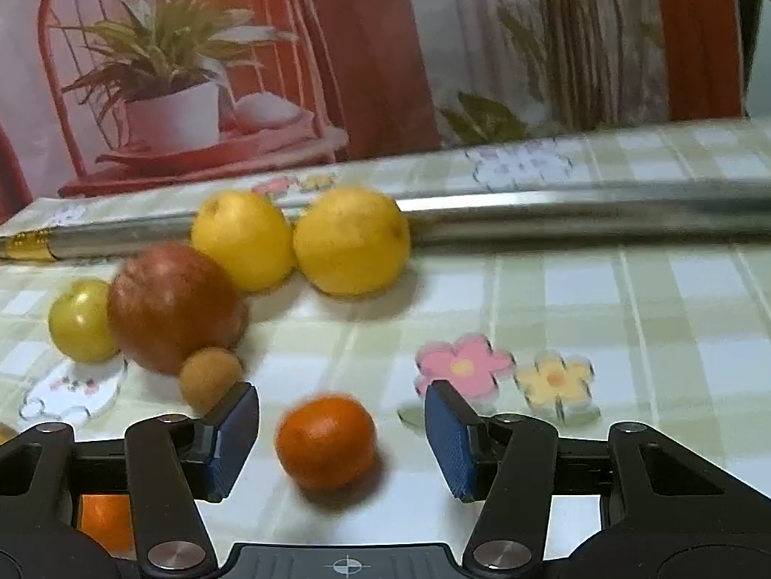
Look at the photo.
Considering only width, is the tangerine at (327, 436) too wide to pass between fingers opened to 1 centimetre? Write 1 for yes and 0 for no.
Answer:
1
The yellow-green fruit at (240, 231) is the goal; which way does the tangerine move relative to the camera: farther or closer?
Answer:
farther
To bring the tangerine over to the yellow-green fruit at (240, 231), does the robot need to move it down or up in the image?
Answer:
up
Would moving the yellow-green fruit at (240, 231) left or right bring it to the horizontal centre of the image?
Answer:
right
